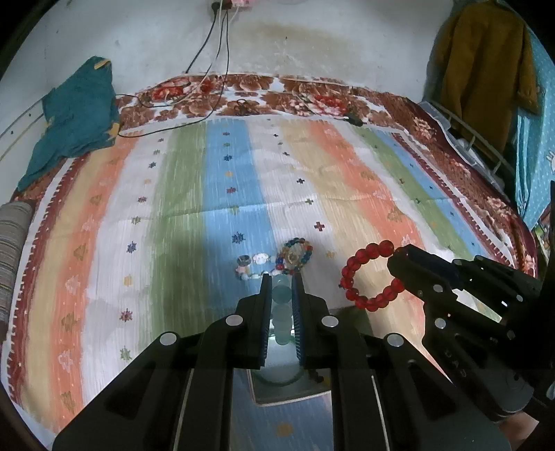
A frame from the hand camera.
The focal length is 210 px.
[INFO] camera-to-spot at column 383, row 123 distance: 77.5 centimeters
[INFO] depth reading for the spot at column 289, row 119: 64.4 centimeters
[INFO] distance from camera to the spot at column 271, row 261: 31.7 centimeters
